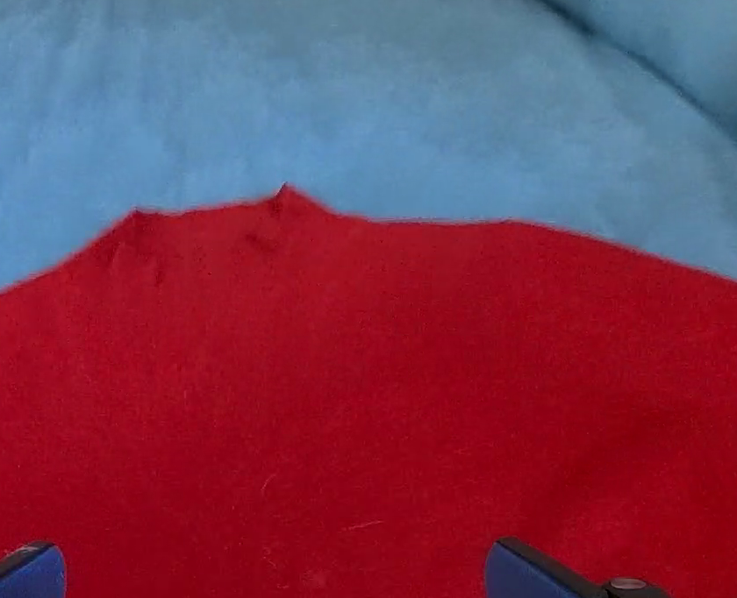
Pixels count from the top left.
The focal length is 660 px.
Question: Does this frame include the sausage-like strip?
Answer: no

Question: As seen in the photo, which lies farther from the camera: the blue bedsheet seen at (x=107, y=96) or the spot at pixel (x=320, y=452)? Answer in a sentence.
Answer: The blue bedsheet seen at (x=107, y=96) is further away.

